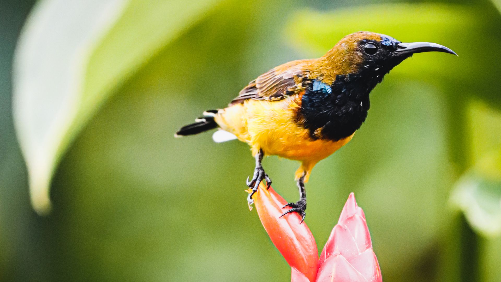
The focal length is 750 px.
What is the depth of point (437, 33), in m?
0.373
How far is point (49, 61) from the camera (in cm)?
33.3
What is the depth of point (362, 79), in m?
0.255
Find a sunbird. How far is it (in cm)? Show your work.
Pixel: (308, 106)
Edge pixels: (176, 136), (443, 45)
Apparent size = √((443 − 176)² + (136 − 45)²) = 282 px
Actual size ≈ 10.0 cm
Distance from the camera = focal length × actual size / apparent size = 750 × 10.0 / 282 = 26.6 cm
